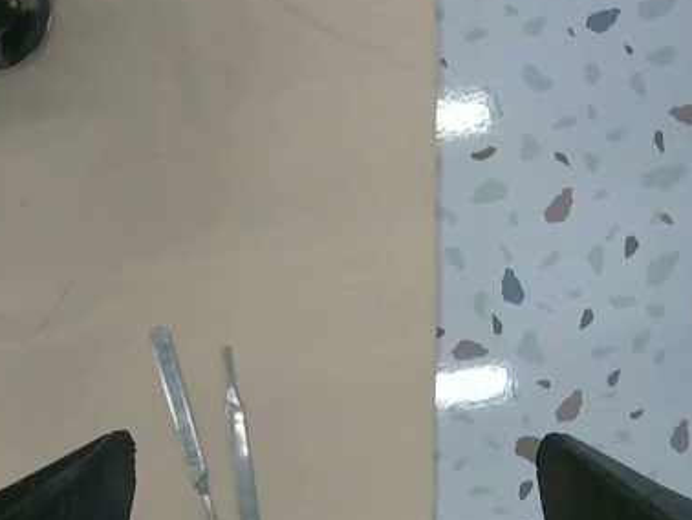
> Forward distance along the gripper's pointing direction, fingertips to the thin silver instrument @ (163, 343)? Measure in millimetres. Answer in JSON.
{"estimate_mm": 189}
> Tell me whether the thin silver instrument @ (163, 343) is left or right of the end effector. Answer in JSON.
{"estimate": "left"}
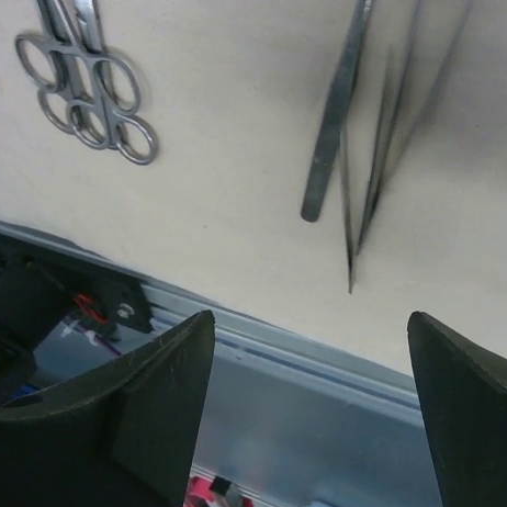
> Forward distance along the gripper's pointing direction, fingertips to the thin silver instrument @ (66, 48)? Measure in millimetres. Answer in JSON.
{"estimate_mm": 127}
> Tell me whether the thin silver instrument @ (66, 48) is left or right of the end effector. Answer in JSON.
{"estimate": "left"}
